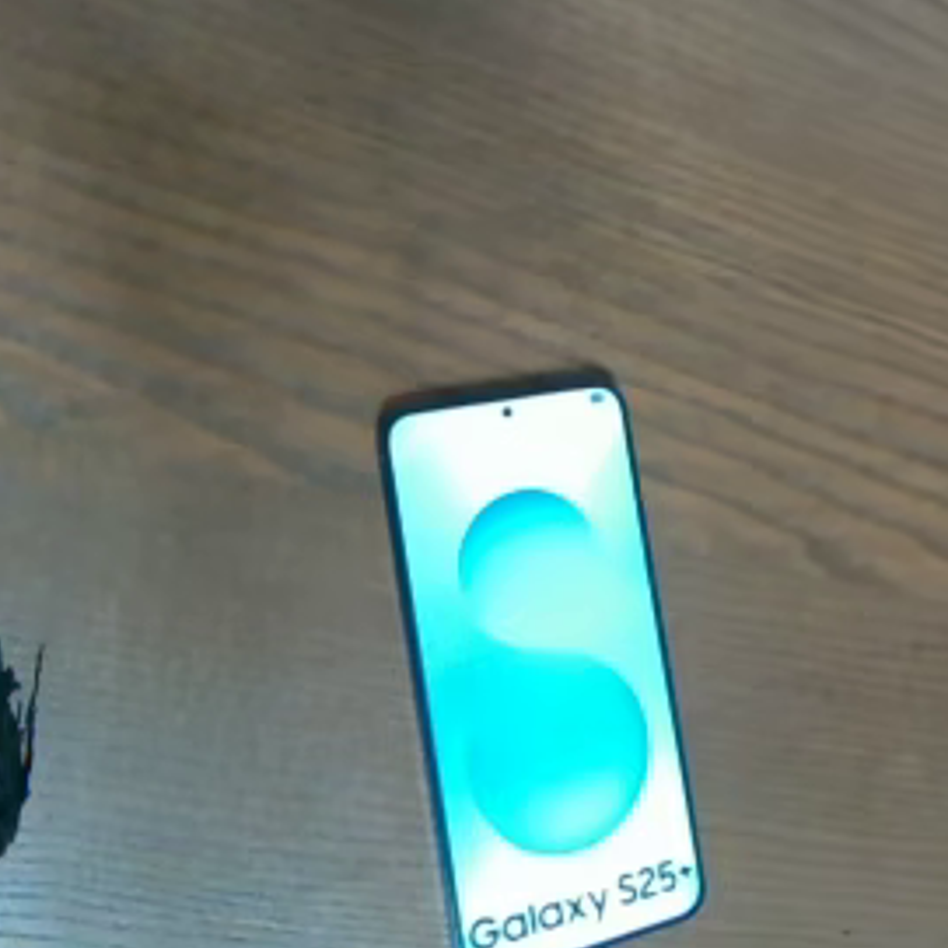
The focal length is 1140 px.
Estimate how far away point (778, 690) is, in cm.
35.6
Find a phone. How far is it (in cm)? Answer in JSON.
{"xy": [508, 456], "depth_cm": 32.6}
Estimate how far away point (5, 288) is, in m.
0.294
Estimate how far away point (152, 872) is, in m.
0.285
